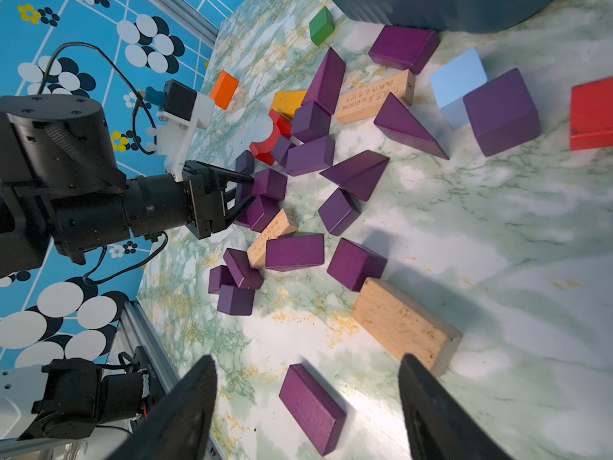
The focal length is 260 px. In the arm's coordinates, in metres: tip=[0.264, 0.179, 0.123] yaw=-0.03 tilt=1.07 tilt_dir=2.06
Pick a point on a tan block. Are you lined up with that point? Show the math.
Tan block: pixel (393, 318)
Where the gripper would land, going straight down: (419, 357)
Error right in the image ≈ -0.001 m
Error up in the image ≈ 0.021 m
Image right, in the arm's axes = (cos(yaw), sin(yaw)) = (cos(-0.03), sin(-0.03)) = (1.000, -0.030)
Image up, in the arm's axes = (-sin(yaw), cos(yaw)) = (0.030, 1.000)
Move = error right × image right + error up × image up = -0.001 × (1.000, -0.030) + 0.021 × (0.030, 1.000) = (0.000, 0.021) m
Goal = tip + move = (0.264, 0.179) + (0.000, 0.021) = (0.264, 0.200) m
Length of the move = √(0.000² + 0.021²) = 0.021 m
Lined up (within 0.02 m)? 0.021 ≥ 0.02, so no
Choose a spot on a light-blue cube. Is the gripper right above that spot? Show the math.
Light-blue cube: pixel (462, 74)
Where the gripper would land, going straight down: (419, 357)
Error right in the image ≈ 0.066 m
Error up in the image ≈ 0.159 m
Image right, in the arm's axes = (cos(yaw), sin(yaw)) = (cos(-0.03), sin(-0.03)) = (1.000, -0.030)
Image up, in the arm's axes = (-sin(yaw), cos(yaw)) = (0.030, 1.000)
Move = error right × image right + error up × image up = 0.066 × (1.000, -0.030) + 0.159 × (0.030, 1.000) = (0.071, 0.157) m
Goal = tip + move = (0.264, 0.179) + (0.071, 0.157) = (0.335, 0.336) m
Length of the move = √(0.071² + 0.157²) = 0.172 m
Lined up (within 0.02 m)? 0.172 ≥ 0.02, so no
